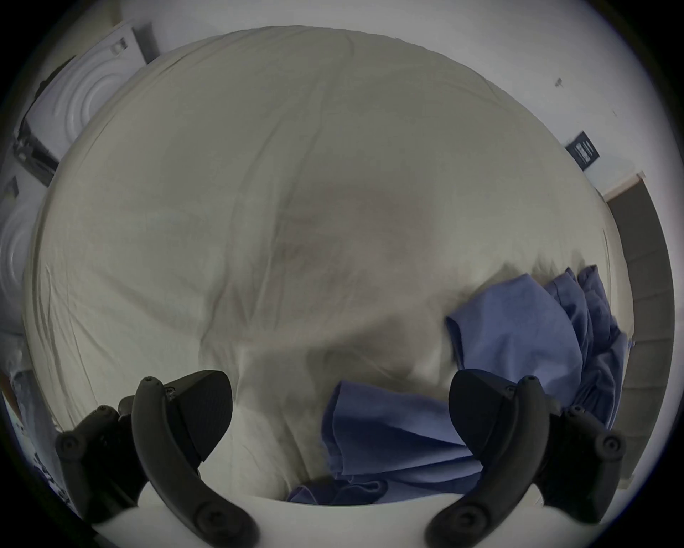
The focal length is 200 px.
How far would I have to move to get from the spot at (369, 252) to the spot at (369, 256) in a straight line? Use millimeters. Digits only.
3
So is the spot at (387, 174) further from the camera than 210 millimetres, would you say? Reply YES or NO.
NO
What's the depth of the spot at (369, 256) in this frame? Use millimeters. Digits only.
121
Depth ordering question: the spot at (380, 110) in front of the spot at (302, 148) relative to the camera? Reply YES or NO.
NO
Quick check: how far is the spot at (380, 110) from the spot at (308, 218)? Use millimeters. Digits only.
142
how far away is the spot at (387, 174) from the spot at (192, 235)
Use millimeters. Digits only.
144
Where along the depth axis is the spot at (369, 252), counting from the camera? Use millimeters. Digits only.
122
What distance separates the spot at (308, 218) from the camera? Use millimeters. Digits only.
122
